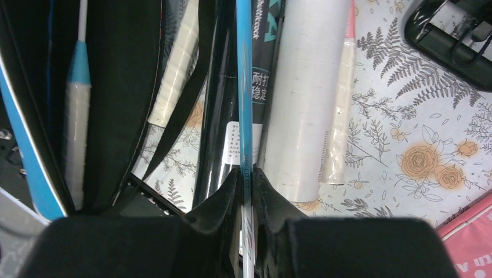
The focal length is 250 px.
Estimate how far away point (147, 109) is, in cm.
31.6
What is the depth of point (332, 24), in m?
0.235
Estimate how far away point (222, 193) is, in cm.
10.1
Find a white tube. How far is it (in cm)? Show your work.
Pixel: (315, 23)
Edges: (273, 93), (333, 103)
Apparent span = √((333 − 273)² + (103 − 93)²) = 61 px
Actual span ≈ 6.1 cm
Distance from the camera = focal length × actual span / apparent span = 250 × 6.1 / 61 = 25.0 cm
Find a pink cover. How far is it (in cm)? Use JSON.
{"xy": [467, 237], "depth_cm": 29.2}
